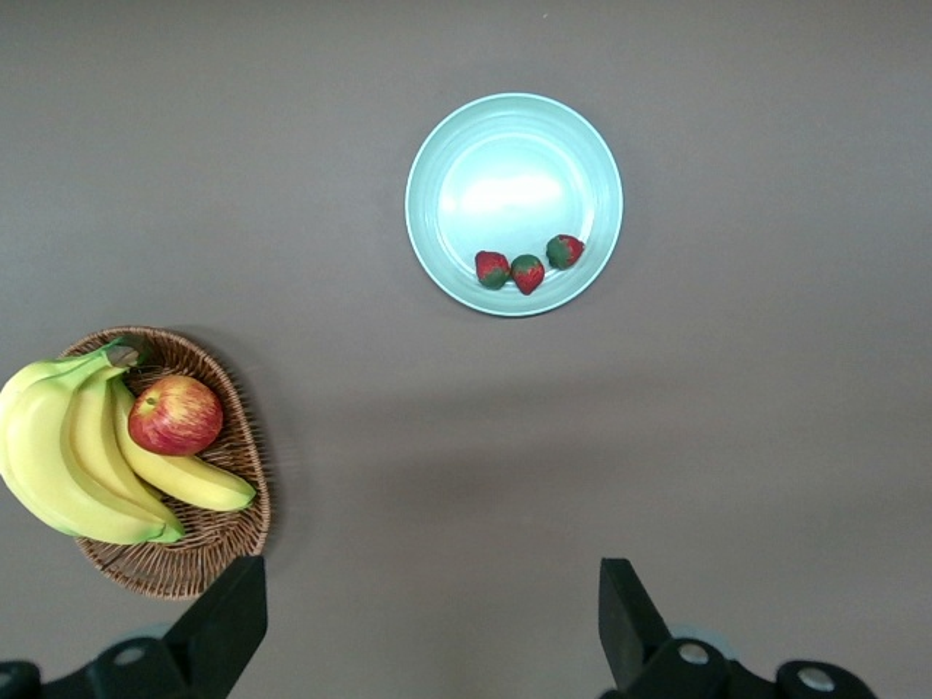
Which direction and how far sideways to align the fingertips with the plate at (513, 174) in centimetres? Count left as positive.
-4.9
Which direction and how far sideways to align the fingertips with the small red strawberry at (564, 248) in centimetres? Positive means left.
-9.4
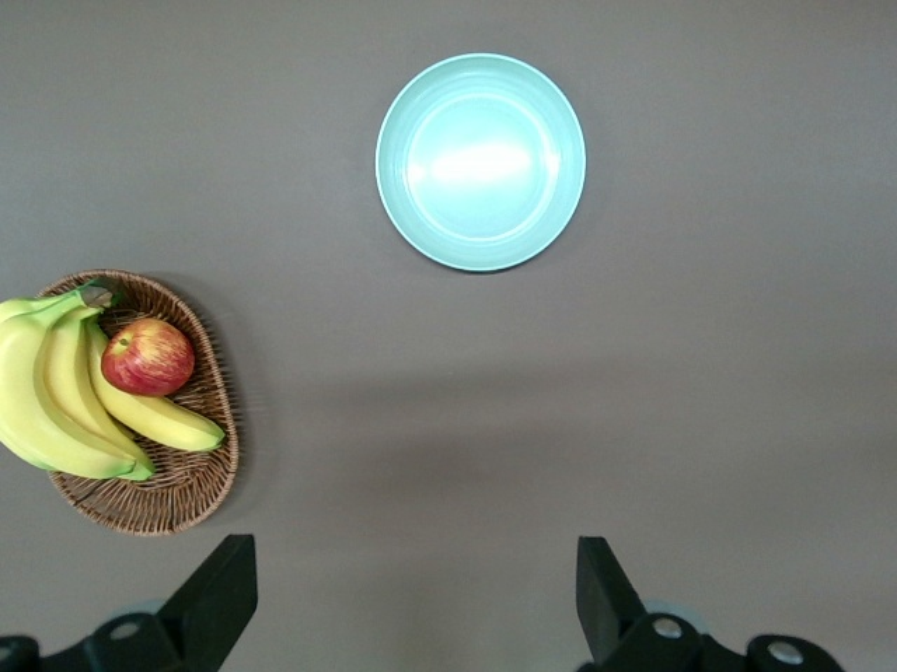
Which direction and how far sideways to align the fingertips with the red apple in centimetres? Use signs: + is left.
+27.0
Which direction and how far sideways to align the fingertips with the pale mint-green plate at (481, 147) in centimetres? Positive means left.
-3.7
